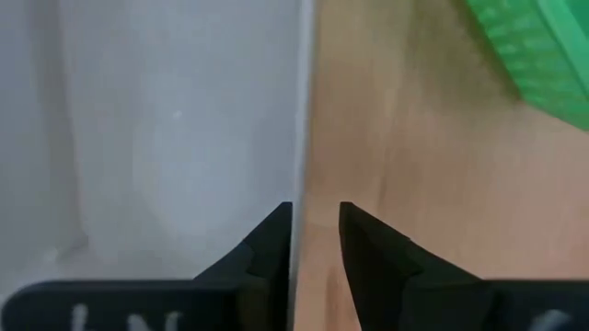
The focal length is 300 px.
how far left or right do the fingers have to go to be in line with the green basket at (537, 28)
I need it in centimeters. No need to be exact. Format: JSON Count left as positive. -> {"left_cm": -6}
